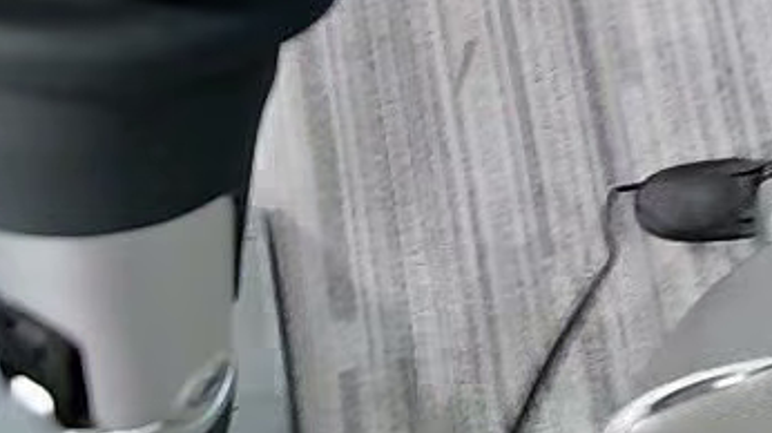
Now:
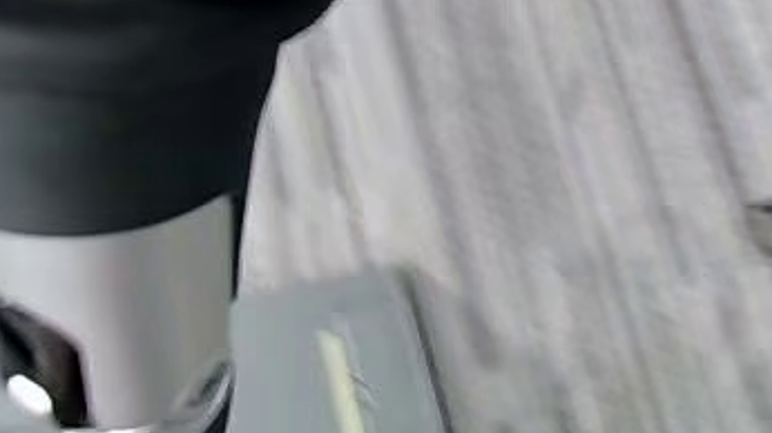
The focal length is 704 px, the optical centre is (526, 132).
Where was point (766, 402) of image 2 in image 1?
[600, 371]
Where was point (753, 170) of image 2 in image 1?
[622, 152]
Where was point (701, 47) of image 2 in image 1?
[590, 24]
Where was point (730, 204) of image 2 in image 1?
[597, 182]
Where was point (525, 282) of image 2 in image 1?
[388, 233]
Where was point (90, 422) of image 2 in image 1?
on the gripper
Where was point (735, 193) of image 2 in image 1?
[603, 172]
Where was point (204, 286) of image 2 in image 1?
on the gripper
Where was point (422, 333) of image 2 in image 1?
[278, 274]
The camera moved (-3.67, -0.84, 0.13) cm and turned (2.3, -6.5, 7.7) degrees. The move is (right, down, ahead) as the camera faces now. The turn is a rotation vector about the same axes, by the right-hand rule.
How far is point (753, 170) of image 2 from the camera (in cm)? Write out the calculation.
In image 1: (622, 152)
Lens distortion: small
Without the rotation = (622, 152) rotated by (-2.3, 6.5, -7.7) degrees = (709, 162)
Parallax in x = 709 − 753 = -44 px
Pixels from centre = 709 − 526 = 183 px
Depth = (focal length × move right − pixels from centre × move ahead) / parallax = (704 × (-3.67) − 183 × 0.13) / (-44) = (-2583.68 − 23.79) / (-44) = -2607.47 / (-44) = 59.3 cm
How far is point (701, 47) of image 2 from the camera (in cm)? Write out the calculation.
In image 1: (590, 24)
Lens distortion: small
Without the rotation = (590, 24) rotated by (-2.3, 6.5, -7.7) degrees = (657, 38)
Parallax in x = 657 − 701 = -44 px
Pixels from centre = 657 − 526 = 131 px
Depth = (focal length × move right − pixels from centre × move ahead) / parallax = (704 × (-3.67) − 131 × 0.13) / (-44) = (-2583.68 − 17.03) / (-44) = -2600.71 / (-44) = 59.1 cm
